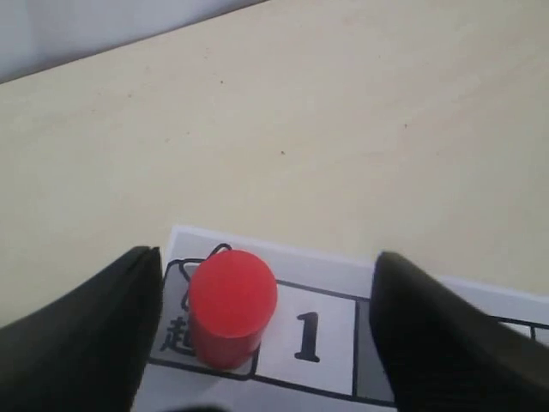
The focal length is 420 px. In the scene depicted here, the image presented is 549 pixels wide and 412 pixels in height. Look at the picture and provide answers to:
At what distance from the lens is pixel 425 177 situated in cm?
26.7

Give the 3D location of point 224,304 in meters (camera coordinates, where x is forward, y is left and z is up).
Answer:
(0.155, 0.018, -0.043)

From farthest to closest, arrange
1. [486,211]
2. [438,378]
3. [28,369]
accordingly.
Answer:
[486,211]
[438,378]
[28,369]

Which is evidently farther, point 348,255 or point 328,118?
point 328,118

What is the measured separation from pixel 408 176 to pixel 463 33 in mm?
170

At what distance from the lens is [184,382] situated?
18.8cm

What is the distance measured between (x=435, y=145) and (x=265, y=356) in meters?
0.176

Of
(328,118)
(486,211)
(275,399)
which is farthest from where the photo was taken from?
(328,118)

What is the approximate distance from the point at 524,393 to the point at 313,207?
0.606 ft

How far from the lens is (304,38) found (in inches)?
12.98

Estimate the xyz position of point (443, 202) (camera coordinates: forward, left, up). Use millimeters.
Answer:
(258, -104, -9)

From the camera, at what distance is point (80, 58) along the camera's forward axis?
305 mm

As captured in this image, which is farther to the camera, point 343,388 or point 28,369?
point 343,388

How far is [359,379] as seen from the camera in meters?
0.197

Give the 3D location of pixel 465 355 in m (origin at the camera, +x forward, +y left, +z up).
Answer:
(0.076, -0.034, -0.030)

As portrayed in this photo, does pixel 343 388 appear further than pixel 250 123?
No

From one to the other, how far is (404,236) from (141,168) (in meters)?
0.156

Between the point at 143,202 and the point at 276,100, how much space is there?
0.114m

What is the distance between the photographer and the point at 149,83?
28.5cm

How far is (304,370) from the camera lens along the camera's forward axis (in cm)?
19.6

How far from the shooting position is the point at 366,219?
245mm

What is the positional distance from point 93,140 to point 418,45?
0.255 m

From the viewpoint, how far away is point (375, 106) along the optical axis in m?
0.297
